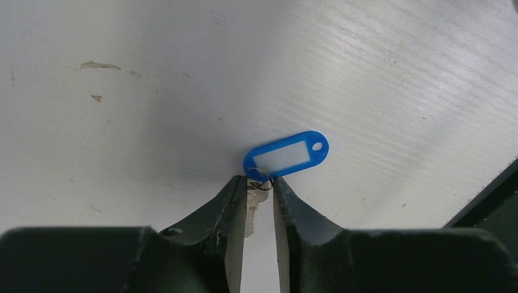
Does the hand's line of travel pass the blue tag at a distance of 0.009 meters or less? Answer in JSON.
Answer:
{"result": false}
How far must you still advance to be level with the blue tag in metres? A rough figure will do. Answer in JSON.
Answer:
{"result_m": 0.01}
